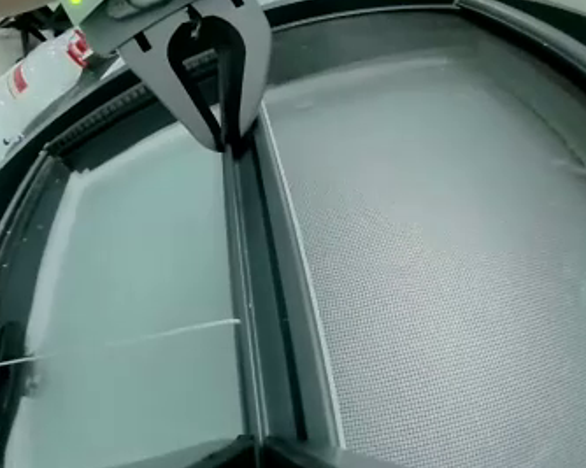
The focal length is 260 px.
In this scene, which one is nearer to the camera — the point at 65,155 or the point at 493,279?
the point at 493,279

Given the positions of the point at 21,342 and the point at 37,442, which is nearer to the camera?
the point at 37,442

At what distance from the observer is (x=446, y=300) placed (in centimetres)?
18.0

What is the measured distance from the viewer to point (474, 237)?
206 millimetres

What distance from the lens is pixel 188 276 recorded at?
0.237 meters

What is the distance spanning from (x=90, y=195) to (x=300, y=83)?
15.40 inches

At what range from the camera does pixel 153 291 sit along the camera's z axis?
0.235 meters

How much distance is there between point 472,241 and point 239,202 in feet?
0.610

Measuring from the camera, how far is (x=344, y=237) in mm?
229

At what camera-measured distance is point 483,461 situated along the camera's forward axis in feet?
0.362

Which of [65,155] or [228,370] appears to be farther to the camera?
[65,155]

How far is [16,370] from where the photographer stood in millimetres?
187

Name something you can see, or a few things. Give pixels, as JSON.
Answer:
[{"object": "bar", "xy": [265, 298]}]

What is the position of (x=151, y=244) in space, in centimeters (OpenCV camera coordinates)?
(-15.8, 0.6, 27.6)

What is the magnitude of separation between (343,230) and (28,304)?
0.408 metres

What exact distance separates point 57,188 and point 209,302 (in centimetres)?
40.6

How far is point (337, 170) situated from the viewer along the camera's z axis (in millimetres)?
280

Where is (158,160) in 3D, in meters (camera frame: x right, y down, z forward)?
(-0.200, -0.121, 0.385)
